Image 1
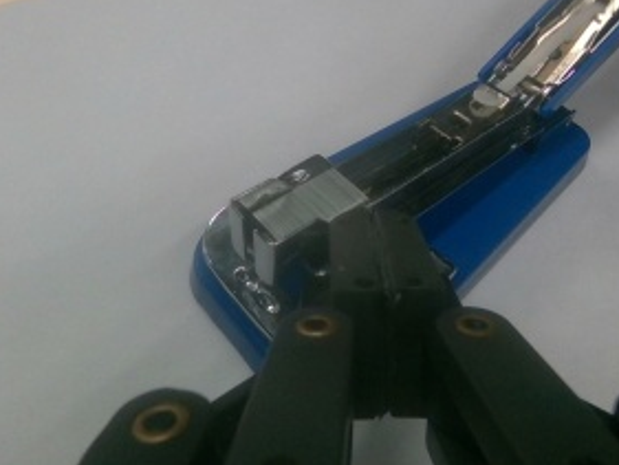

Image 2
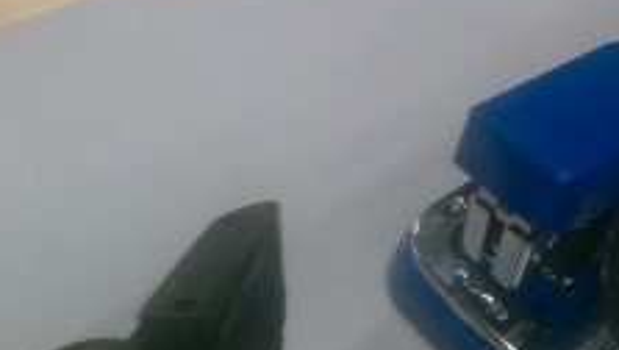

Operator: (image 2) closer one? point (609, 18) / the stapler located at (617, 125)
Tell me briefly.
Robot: The closer one is the stapler located at (617, 125).
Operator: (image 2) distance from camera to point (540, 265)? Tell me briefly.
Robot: It's 4.6 in away.
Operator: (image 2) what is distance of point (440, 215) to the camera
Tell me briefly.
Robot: Estimated at 5.4 in.
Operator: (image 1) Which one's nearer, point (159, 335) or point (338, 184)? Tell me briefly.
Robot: I'd say point (338, 184).
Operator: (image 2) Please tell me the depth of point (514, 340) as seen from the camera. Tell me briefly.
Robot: Roughly 4.6 in from the viewpoint.
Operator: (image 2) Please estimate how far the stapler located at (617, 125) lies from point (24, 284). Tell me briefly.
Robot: I'd say 5.5 in.
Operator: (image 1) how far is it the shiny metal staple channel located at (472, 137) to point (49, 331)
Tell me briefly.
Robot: My estimate is 4.7 in.
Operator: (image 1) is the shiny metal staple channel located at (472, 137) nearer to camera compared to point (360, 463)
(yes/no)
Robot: No.
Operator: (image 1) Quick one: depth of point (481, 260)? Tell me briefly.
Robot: Somewhere near 5.0 in.
